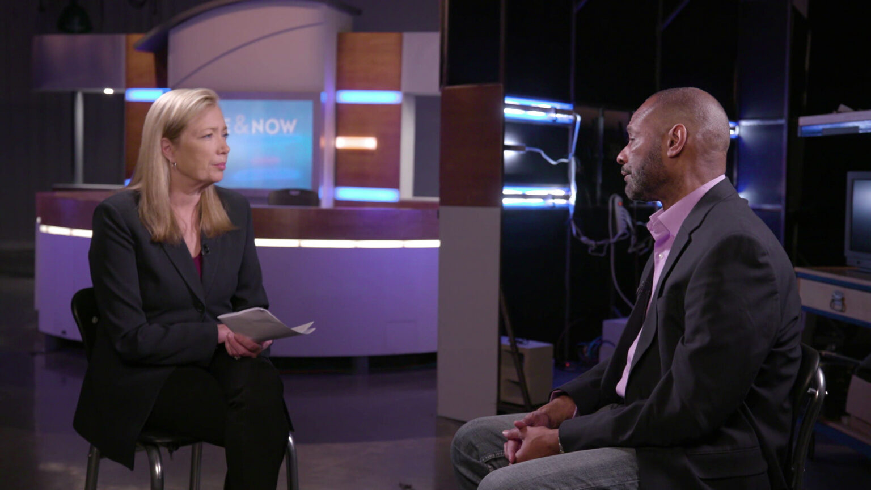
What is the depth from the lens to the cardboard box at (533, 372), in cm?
454.7
